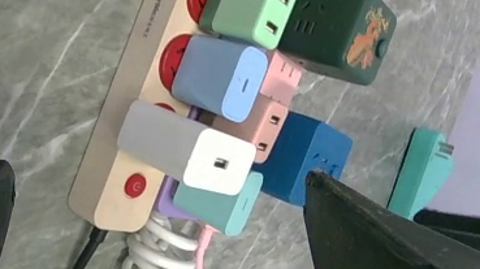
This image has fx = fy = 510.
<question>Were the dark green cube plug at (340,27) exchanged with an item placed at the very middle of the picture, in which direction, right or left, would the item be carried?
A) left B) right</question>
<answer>B)</answer>
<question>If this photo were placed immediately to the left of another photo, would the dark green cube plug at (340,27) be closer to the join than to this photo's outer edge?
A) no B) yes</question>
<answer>B)</answer>
